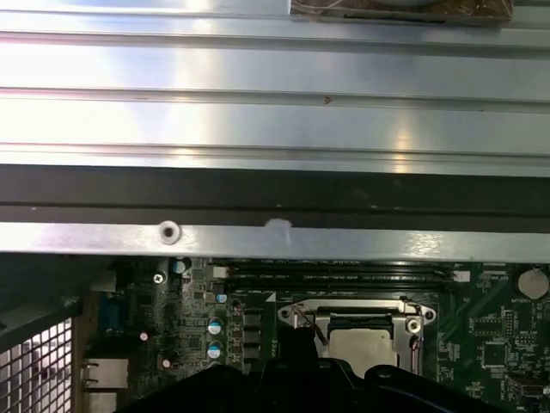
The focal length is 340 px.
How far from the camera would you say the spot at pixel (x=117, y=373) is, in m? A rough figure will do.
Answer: 0.19
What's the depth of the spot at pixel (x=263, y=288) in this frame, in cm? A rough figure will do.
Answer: 22
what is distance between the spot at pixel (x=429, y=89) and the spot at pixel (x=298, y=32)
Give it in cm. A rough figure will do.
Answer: 10
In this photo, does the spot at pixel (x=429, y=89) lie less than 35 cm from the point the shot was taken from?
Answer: yes
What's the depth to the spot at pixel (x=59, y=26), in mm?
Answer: 239
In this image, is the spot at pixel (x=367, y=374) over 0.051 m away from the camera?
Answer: yes
